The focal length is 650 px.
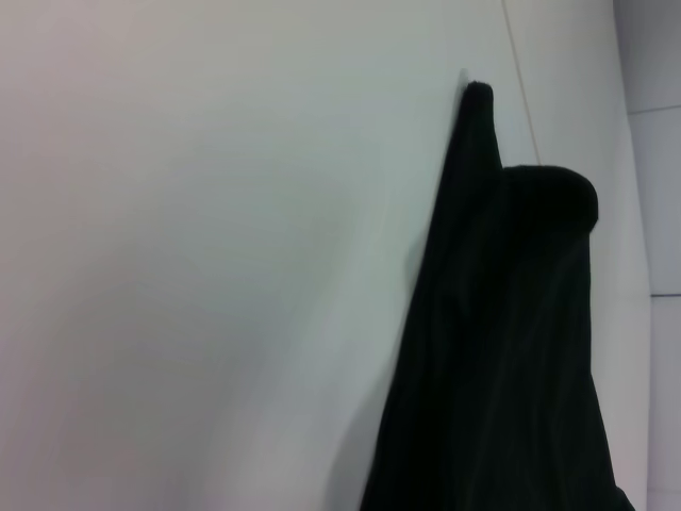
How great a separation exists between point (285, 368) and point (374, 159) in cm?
8.3

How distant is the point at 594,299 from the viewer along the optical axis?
0.619 meters

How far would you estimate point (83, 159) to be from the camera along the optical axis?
0.117 metres

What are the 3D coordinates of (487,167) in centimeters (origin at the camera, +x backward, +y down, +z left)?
(-31.0, -4.4, -7.4)

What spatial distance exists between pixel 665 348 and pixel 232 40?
117.1 centimetres

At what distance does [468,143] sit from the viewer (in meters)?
0.295

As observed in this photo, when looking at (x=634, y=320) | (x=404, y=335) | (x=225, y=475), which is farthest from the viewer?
(x=634, y=320)

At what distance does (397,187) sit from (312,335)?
0.251ft

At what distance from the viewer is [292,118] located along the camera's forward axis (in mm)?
173

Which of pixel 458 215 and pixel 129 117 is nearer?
pixel 129 117

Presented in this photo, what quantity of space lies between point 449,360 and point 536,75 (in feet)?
0.840

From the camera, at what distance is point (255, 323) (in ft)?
0.507

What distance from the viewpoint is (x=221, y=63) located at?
151 millimetres

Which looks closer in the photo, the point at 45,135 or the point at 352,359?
the point at 45,135

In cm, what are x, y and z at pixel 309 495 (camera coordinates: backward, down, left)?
(-17.4, 6.3, 0.6)

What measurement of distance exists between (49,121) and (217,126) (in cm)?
4.3

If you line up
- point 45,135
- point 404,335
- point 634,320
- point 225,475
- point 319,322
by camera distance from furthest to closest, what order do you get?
point 634,320
point 404,335
point 319,322
point 225,475
point 45,135

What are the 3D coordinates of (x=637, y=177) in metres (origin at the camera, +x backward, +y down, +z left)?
(-1.069, -0.134, -0.498)

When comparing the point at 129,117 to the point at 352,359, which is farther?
the point at 352,359

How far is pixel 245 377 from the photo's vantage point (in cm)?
15.0

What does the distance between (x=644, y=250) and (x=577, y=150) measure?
2.100 ft

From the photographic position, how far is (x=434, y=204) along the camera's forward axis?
264 millimetres

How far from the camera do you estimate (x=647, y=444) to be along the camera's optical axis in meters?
1.012
